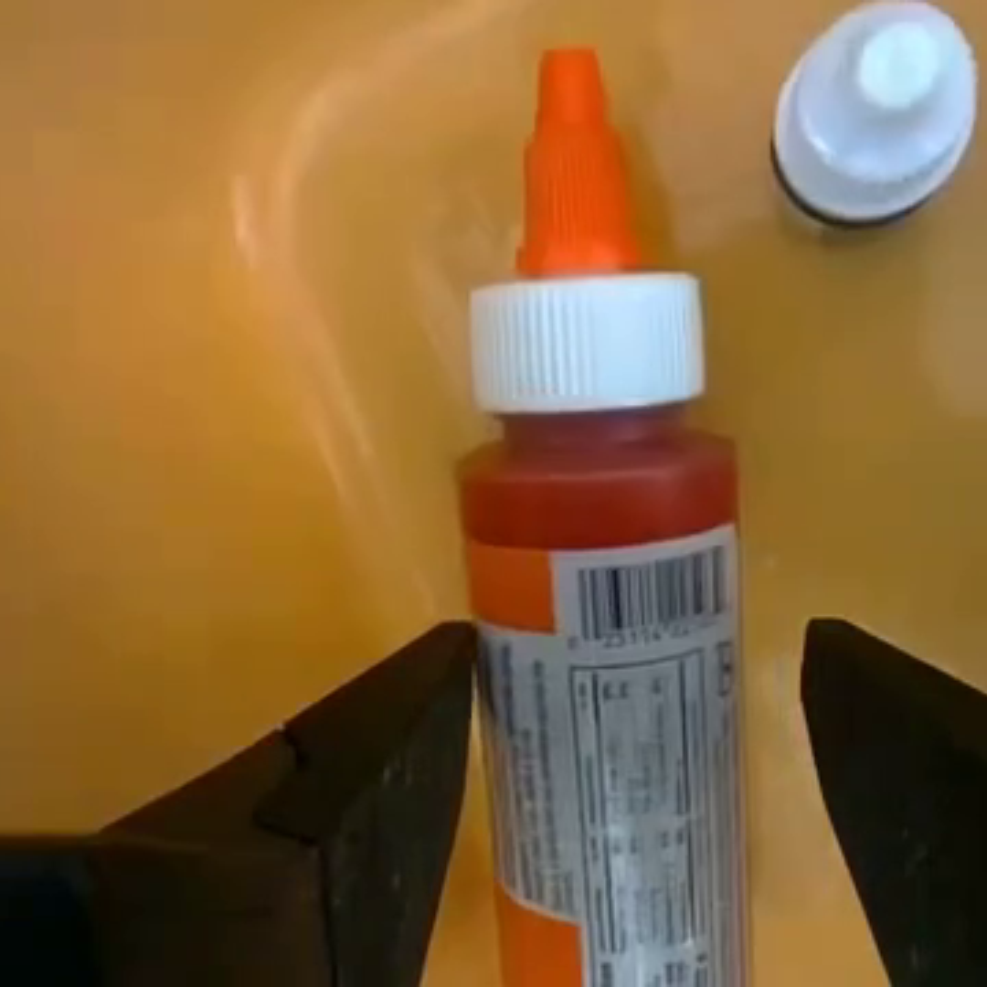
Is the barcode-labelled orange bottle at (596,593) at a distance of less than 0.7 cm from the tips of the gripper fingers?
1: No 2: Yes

1

